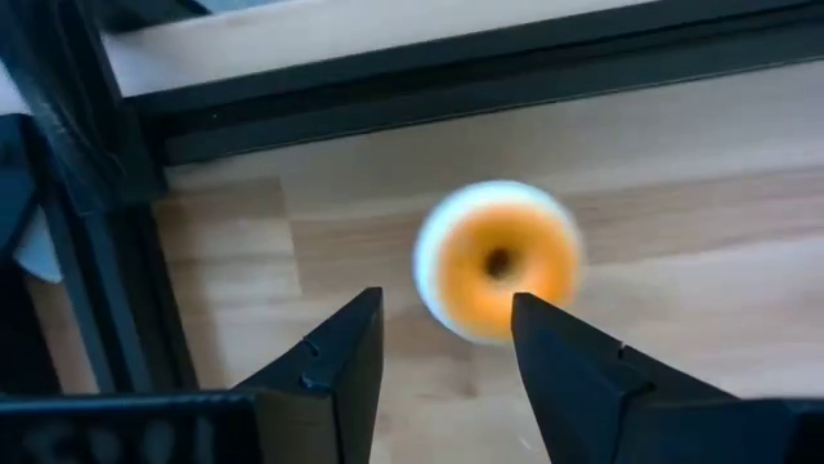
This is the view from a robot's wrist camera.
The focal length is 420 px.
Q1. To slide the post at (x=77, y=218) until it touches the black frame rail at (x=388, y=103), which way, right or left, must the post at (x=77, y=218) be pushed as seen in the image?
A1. Right

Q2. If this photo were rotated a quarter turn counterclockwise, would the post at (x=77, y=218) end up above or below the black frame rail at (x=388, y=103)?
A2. Below

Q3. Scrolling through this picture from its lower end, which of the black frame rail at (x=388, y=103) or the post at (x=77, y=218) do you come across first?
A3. The post

